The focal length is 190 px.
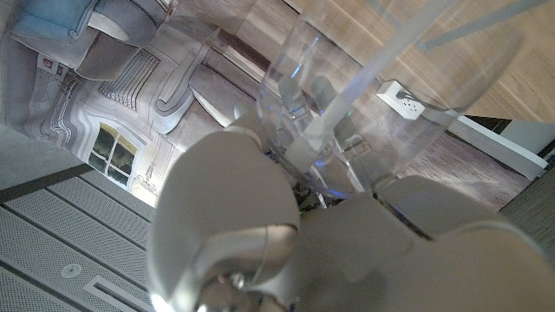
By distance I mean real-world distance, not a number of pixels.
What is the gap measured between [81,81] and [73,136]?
8.25 inches

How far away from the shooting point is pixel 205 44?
1.971 ft

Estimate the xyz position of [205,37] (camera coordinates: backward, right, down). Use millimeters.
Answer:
(-605, -217, -360)

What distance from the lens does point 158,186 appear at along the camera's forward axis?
28.07 inches

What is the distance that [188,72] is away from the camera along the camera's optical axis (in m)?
0.597

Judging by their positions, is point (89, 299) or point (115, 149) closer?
point (115, 149)

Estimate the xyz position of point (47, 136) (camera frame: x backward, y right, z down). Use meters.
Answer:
(-0.716, -0.842, -0.089)

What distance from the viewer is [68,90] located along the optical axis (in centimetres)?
65.9

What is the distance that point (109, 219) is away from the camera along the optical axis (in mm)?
1328

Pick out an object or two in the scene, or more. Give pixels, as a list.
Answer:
- bottle (381,78)

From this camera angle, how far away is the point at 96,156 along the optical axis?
2.399 ft

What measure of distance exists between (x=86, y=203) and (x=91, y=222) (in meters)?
0.157

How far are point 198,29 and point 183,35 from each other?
0.168ft

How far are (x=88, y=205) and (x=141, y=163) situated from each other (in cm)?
103.4

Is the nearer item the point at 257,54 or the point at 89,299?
the point at 257,54

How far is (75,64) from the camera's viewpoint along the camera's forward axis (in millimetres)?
663

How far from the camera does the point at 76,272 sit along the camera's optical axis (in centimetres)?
101.9

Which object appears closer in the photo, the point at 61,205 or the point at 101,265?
the point at 101,265
